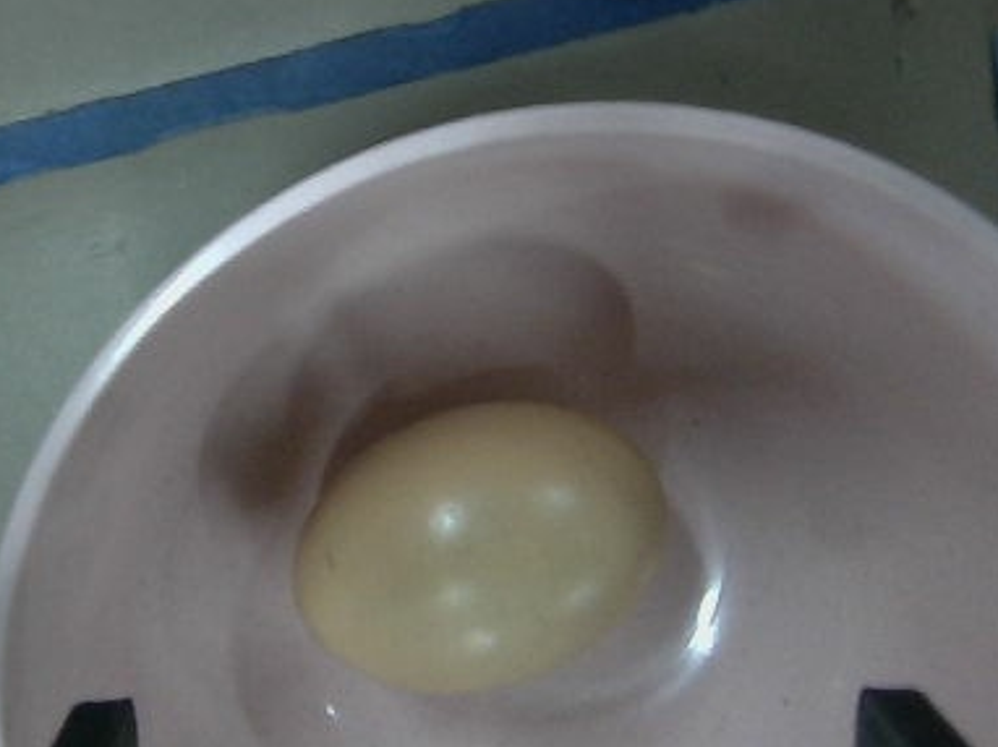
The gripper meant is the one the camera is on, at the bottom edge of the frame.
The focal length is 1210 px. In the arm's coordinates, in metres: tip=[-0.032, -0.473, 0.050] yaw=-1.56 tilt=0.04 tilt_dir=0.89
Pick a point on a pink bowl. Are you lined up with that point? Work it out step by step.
Pink bowl: pixel (928, 481)
Going straight down, the gripper lands at: (482, 675)
Gap right in the image ≈ 0.065 m
Gap up in the image ≈ 0.027 m
Image right, in the arm's axes = (cos(yaw), sin(yaw)) = (cos(-1.56), sin(-1.56)) = (0.011, -1.000)
Image up, in the arm's axes = (-sin(yaw), cos(yaw)) = (1.000, 0.011)
Move = gap right × image right + gap up × image up = 0.065 × (0.011, -1.000) + 0.027 × (1.000, 0.011) = (0.028, -0.065) m
New position = tip + move = (-0.032, -0.473) + (0.028, -0.065) = (-0.004, -0.538) m
Length of the move = √(0.028² + (-0.065)²) = 0.071 m
Lined up (within 0.02 m)? 0.071 ≥ 0.02, so no
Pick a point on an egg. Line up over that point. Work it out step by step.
Egg: pixel (487, 539)
Going straight down, the gripper lands at: (482, 675)
Gap right in the image ≈ 0.000 m
Gap up in the image ≈ 0.021 m
Image right, in the arm's axes = (cos(yaw), sin(yaw)) = (cos(-1.56), sin(-1.56)) = (0.011, -1.000)
Image up, in the arm's axes = (-sin(yaw), cos(yaw)) = (1.000, 0.011)
Move = gap right × image right + gap up × image up = 0.000 × (0.011, -1.000) + 0.021 × (1.000, 0.011) = (0.021, 0.000) m
New position = tip + move = (-0.032, -0.473) + (0.021, 0.000) = (-0.011, -0.473) m
Length of the move = √(0.021² + 0.000²) = 0.021 m
Lined up before the move (within 0.02 m)? 0.021 ≥ 0.02, so no
